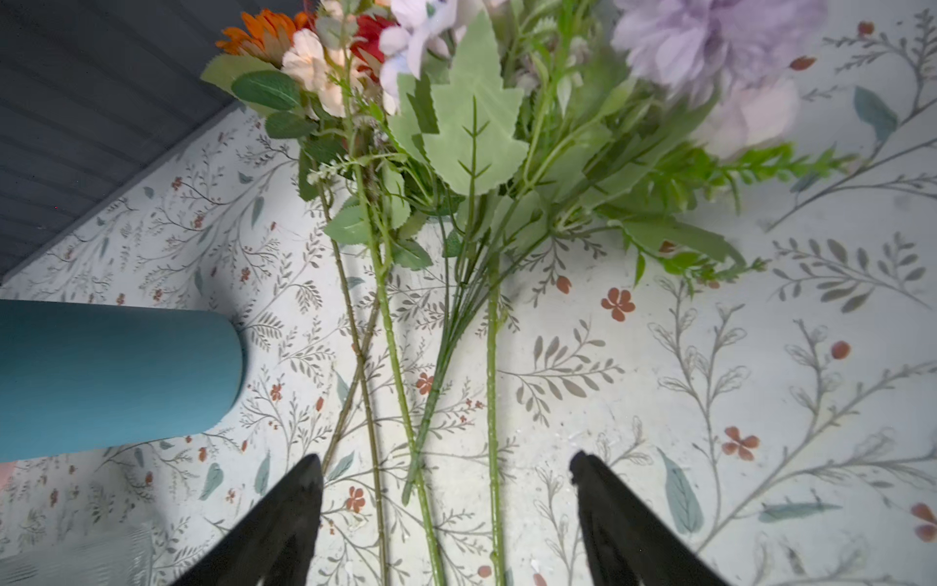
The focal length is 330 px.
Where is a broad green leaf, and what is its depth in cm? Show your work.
Position in the image: (476, 155)
Edges: (434, 106), (522, 98)
Apparent size = sqrt((522 - 434)**2 + (106 - 98)**2) = 88 px
True size ~ 3.8 cm
Distance = focal length * true size / apparent size = 330 * 3.8 / 88 = 14.2 cm
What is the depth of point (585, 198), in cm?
14.4
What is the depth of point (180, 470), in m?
0.298
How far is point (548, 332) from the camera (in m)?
0.197
